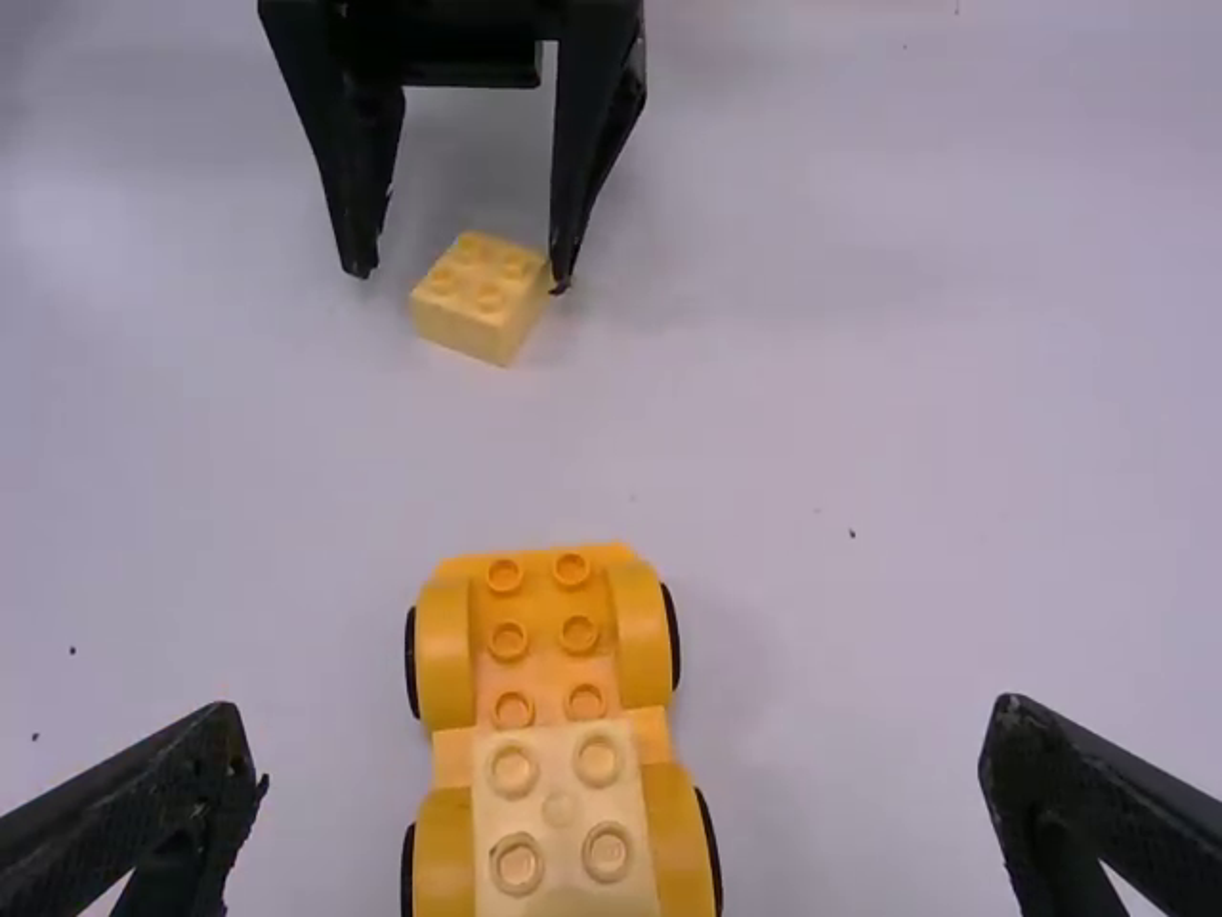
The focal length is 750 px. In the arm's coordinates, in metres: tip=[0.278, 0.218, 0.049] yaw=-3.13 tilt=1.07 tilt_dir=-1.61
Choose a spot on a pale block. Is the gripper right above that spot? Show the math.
Pale block: at (556, 822)
Spot straight below the gripper: (599, 815)
Error right in the image ~ -0.007 m
Error up in the image ~ -0.001 m
Image right, in the arm's axes = (cos(yaw), sin(yaw)) = (cos(-3.13), sin(-3.13)) = (-1.000, -0.012)
Image up, in the arm's axes = (-sin(yaw), cos(yaw)) = (0.012, -1.000)
Move = error right * image right + error up * image up = -0.007 * (-1.000, -0.012) + (-0.001) * (0.012, -1.000) = (0.007, 0.001) m
Goal = tip + move = (0.278, 0.218) + (0.007, 0.001) = (0.285, 0.219) m
Length of the move = sqrt(0.007**2 + 0.001**2) = 0.007 m
Lined up (within 0.02 m)? 0.007 < 0.02, so yes
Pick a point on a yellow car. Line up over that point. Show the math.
Yellow car: at (545, 661)
Spot straight below the gripper: (599, 815)
Error right in the image ~ -0.012 m
Error up in the image ~ 0.035 m
Image right, in the arm's axes = (cos(yaw), sin(yaw)) = (cos(-3.13), sin(-3.13)) = (-1.000, -0.012)
Image up, in the arm's axes = (-sin(yaw), cos(yaw)) = (0.012, -1.000)
Move = error right * image right + error up * image up = -0.012 * (-1.000, -0.012) + 0.035 * (0.012, -1.000) = (0.012, -0.035) m
Goal = tip + move = (0.278, 0.218) + (0.012, -0.035) = (0.290, 0.183) m
Length of the move = sqrt(0.012**2 + (-0.035)**2) = 0.037 m
Already lined up (within 0.02 m)? 0.037 >= 0.02, so no
